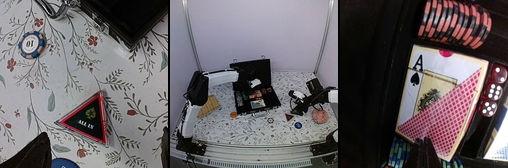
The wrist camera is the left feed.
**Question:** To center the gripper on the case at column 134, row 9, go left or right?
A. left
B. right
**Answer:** B

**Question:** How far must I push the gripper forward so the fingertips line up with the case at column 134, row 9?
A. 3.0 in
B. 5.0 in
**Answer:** B

